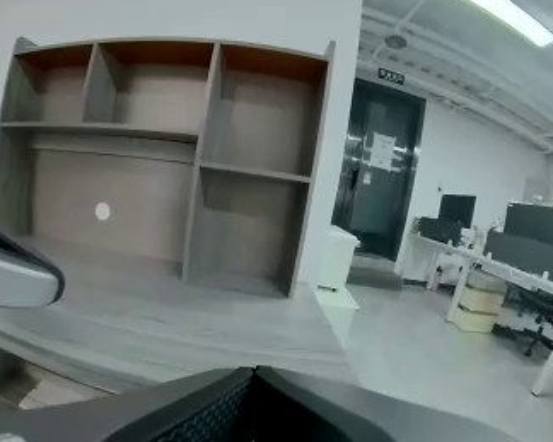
The camera depth at the surface at 371,79 is 3.13 metres.
The surface at 227,314 lies at a distance from the surface at 350,181 of about 3.16 metres.
The surface at 197,67 appears at a camera distance of 0.62 metres.
Along the camera's viewing axis, the surface at 227,314 is 0.45 metres out.
Taking the surface at 495,299 as the reference, the surface at 350,181 is farther away by 1.31 metres.
The distance between the lens and the surface at 202,193 is 0.61 metres.
From the lens, the surface at 343,290 is about 1.20 metres away.
The 3D distance between the surface at 495,299 and the surface at 197,67 comes to 2.97 metres.
